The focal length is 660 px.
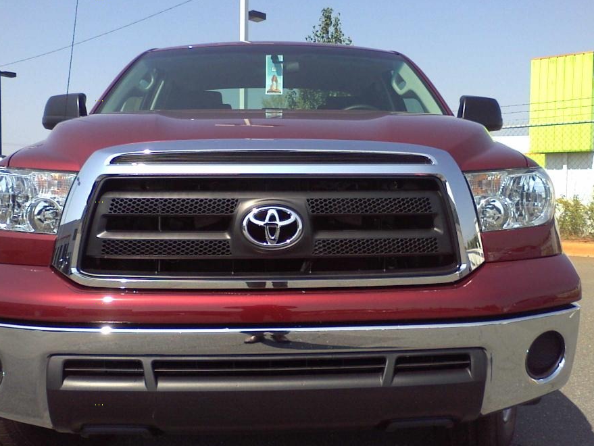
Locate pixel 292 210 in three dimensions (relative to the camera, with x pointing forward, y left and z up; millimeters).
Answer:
(1935, 14, 37)

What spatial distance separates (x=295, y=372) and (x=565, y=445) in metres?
1.52

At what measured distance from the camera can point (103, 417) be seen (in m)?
1.88

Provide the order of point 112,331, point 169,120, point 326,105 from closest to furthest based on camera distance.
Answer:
point 112,331 < point 169,120 < point 326,105

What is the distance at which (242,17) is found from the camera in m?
12.2

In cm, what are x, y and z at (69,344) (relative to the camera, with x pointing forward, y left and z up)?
(184, 63, -34)

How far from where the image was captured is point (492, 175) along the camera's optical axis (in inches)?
84.0

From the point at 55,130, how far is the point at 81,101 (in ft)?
3.17

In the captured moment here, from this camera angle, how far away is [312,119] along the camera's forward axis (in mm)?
2375

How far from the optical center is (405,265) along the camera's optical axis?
79.7 inches

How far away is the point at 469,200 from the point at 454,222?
91 mm

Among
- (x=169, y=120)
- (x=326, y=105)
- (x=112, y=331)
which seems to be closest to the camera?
(x=112, y=331)

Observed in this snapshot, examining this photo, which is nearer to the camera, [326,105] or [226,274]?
[226,274]

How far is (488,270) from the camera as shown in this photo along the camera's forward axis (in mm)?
2002

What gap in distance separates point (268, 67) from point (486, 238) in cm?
199

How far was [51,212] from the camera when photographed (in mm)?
2048

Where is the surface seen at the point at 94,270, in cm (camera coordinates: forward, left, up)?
(195, 59, -14)

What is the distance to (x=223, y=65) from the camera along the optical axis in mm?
3621

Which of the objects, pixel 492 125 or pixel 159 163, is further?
pixel 492 125

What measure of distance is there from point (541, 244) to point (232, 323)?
3.38 ft

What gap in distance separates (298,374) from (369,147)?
2.34 ft

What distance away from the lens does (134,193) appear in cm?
197

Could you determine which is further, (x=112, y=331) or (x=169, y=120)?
(x=169, y=120)
